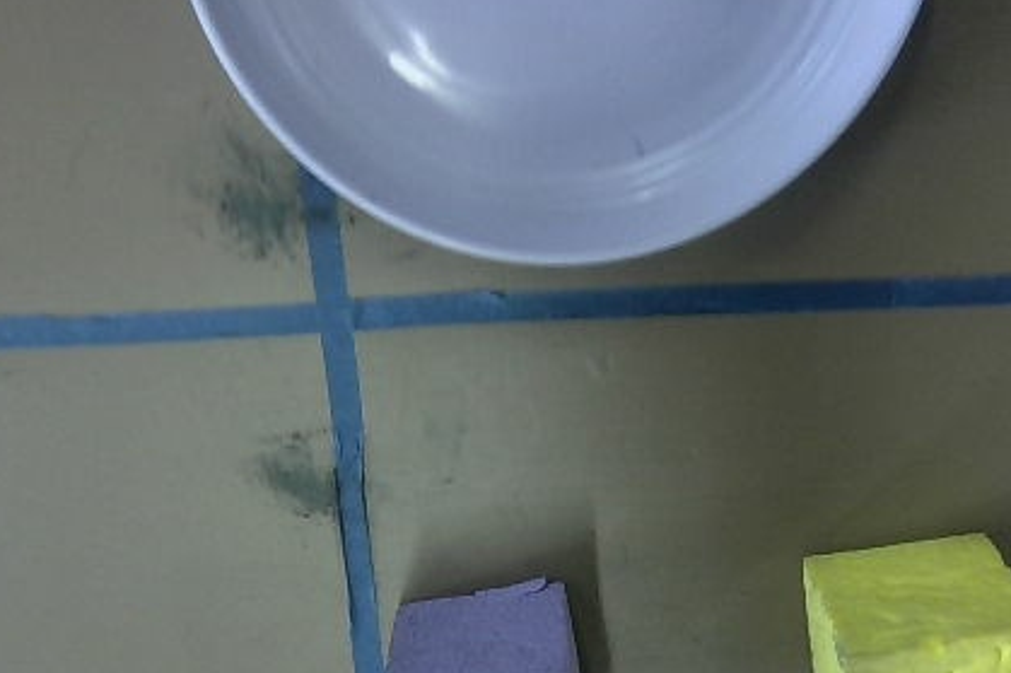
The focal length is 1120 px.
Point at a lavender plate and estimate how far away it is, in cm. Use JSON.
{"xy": [553, 49], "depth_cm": 31.4}
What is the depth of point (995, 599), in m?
0.34
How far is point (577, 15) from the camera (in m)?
0.31
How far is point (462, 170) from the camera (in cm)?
31.9
